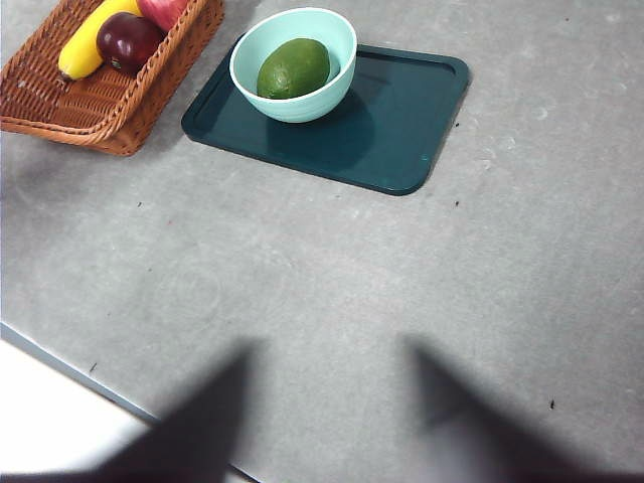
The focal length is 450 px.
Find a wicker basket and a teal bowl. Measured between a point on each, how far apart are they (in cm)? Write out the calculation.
Wicker basket: at (97, 95), depth ≈ 52.0 cm
Teal bowl: at (306, 107), depth ≈ 39.9 cm
Gap in the image plane ≈ 25.0 cm
Depth gap = 52.0 - 39.9 = 12.1 cm
Straight-line distance = sqrt(gap in the image plane^2 + depth gap^2) = sqrt(25.0^2 + 12.1^2) = 27.8 cm
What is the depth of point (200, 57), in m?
0.532
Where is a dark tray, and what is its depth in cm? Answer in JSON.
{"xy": [404, 111], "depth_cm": 43.2}
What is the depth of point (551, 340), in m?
0.315
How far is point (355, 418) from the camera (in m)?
0.315
